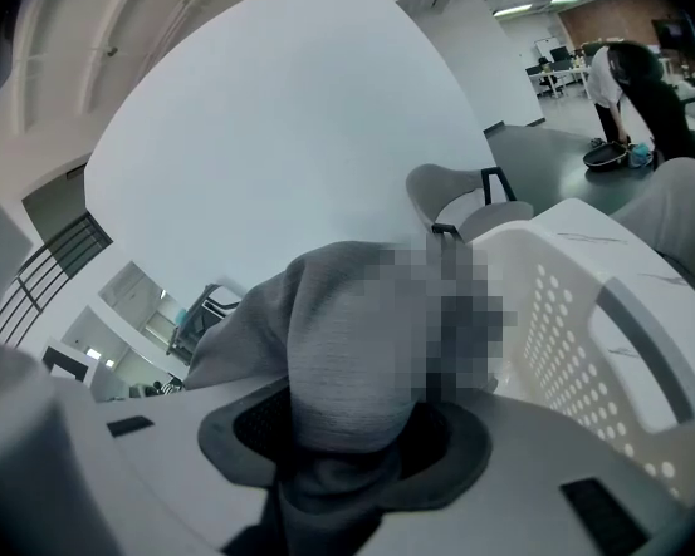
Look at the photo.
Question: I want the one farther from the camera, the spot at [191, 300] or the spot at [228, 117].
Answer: spot at [191, 300]

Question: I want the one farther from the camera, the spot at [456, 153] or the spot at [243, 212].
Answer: spot at [243, 212]

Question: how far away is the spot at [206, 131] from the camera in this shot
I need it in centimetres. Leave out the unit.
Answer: 88.8

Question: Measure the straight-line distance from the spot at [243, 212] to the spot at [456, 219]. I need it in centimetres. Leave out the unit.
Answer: 148.9

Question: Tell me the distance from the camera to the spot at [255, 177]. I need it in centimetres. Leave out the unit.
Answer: 110.1

